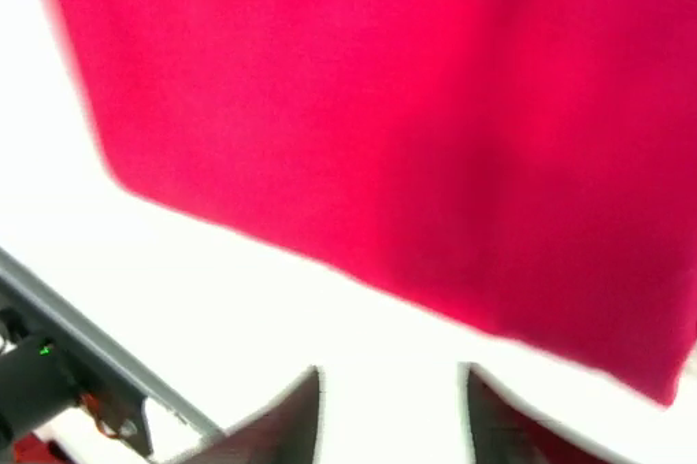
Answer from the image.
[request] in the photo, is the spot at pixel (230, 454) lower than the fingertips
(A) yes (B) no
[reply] A
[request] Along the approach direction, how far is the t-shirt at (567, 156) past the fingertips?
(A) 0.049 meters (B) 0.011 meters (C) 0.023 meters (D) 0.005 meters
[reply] C
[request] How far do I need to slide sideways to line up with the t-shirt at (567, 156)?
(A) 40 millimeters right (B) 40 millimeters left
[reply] A
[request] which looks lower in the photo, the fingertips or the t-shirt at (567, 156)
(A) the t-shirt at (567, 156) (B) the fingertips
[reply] B
